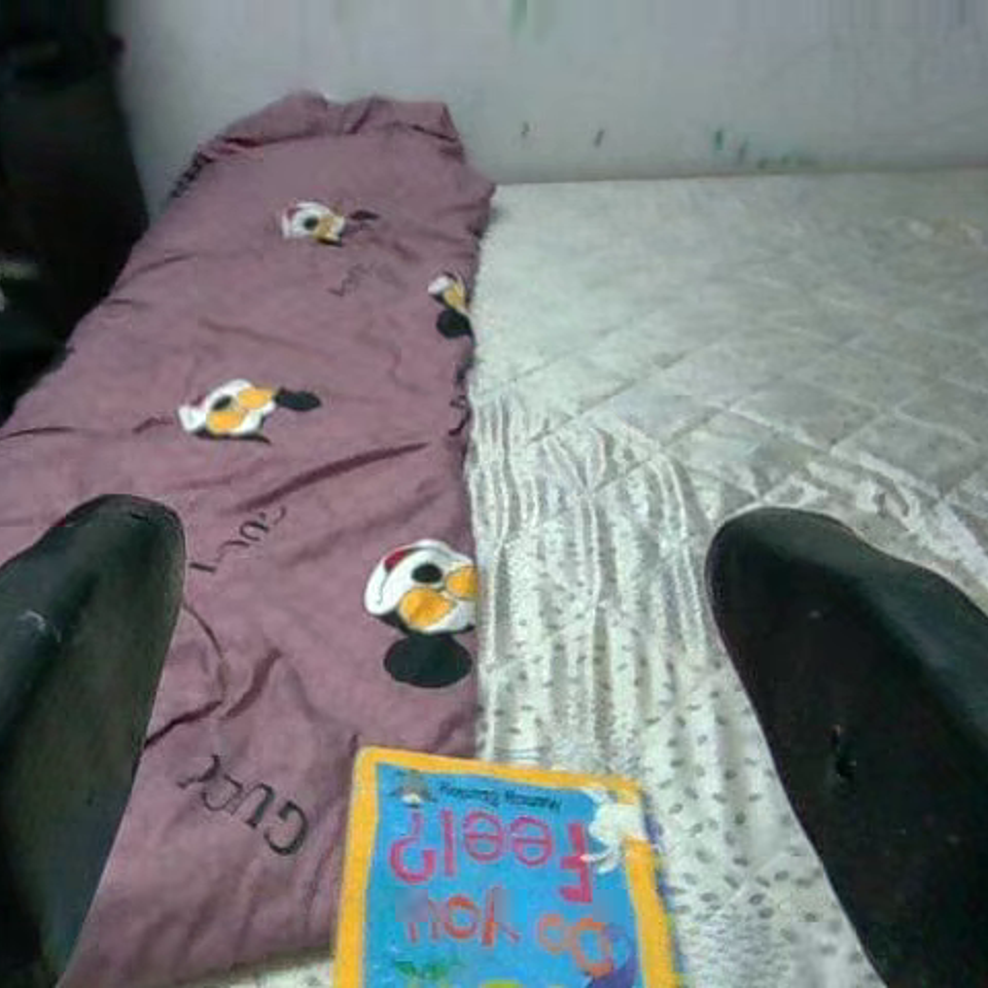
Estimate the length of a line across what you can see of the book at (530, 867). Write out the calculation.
Real span ≈ 16.0 cm
Edge pixels: (344, 867), (655, 867)
Apparent span = 655 - 344 = 311 px
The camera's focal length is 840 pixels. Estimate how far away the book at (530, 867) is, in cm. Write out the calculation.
Depth = focal length * real span / apparent span = 840 * 16.0 / 311 = 43.2 cm
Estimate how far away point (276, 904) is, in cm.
39.9
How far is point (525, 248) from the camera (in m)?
1.129
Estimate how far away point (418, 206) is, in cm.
115.9
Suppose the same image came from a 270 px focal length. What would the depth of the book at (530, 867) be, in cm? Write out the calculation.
Depth = focal length * real span / apparent span = 270 * 16.0 / 311 = 13.9 cm
